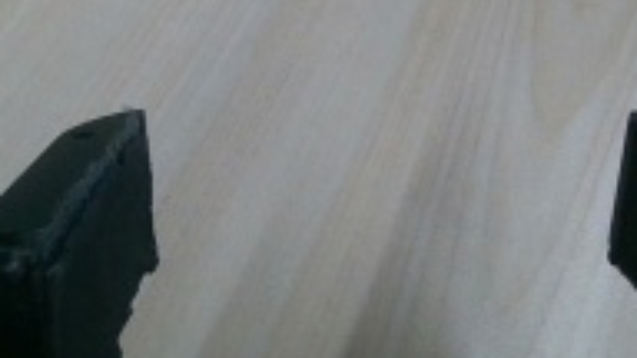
distance camera to the surface at (413, 58) (inches) = 6.5
distance camera to the surface at (64, 14) (inches) = 6.3
distance camera to the surface at (11, 94) (inches) = 5.9
distance camera to the surface at (24, 227) (inches) = 2.8
distance camera to the surface at (386, 111) (inches) = 6.2
distance camera to the surface at (379, 71) (inches) = 6.4
range the surface at (11, 94) to the surface at (379, 71) (inches) = 3.1
